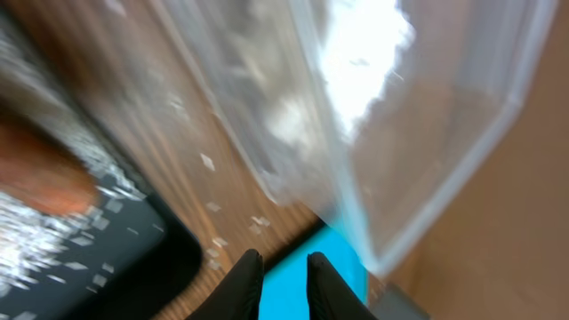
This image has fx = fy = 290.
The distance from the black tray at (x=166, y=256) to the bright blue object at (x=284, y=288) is 175 millimetres.
